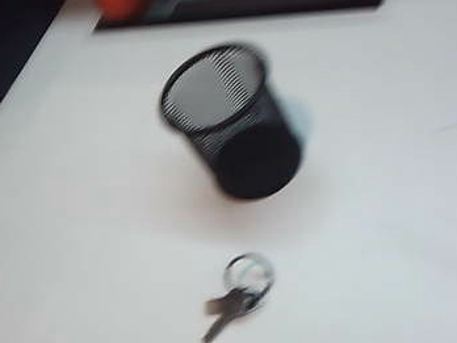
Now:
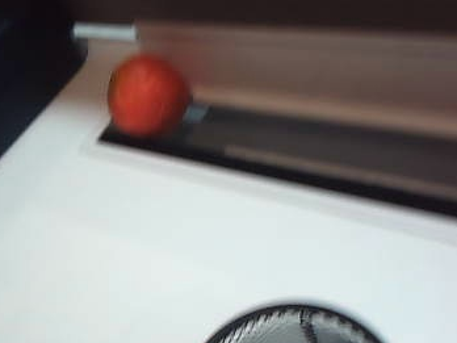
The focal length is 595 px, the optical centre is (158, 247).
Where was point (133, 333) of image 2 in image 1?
[136, 134]
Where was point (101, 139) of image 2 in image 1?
[96, 29]
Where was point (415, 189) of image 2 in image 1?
[301, 2]
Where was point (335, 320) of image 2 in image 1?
[229, 49]
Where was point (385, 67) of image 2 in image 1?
out of view
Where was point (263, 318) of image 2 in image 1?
[194, 62]
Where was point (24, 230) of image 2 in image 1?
[53, 102]
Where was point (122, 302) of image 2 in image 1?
[126, 121]
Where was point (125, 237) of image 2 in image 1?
[122, 84]
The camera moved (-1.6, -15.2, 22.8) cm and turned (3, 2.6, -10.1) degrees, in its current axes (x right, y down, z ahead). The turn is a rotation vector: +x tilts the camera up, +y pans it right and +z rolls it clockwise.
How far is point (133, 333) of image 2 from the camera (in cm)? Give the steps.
Same point in image 1: (136, 134)
Lens distortion: small
With the camera's turn undone = (136, 134) rotated by (-3, -2.6, 10.1) degrees = (127, 161)
Shift in y = 161 − 333 = -172 px
Pixels from centre = 161 − 247 = -86 px
Depth = (focal length × move down − pixels from centre × move ahead) ÷ shift = (595 × (-15.2) − (-86) × 22.8) ÷ (-172) = (-9044 − (-1960.8)) ÷ (-172) = -7083.2 ÷ (-172) = 41.2 cm
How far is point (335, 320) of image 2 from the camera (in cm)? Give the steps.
Same point in image 1: (229, 49)
Lens distortion: small
With the camera's turn undone = (229, 49) rotated by (-3, -2.6, 10.1) degrees = (231, 97)
Shift in y = 97 − 320 = -223 px
Pixels from centre = 97 − 247 = -150 px
Depth = (focal length × move down − pixels from centre × move ahead) ÷ shift = (595 × (-15.2) − (-150) × 22.8) ÷ (-223) = (-9044 − (-3420)) ÷ (-223) = -5624 ÷ (-223) = 25.2 cm
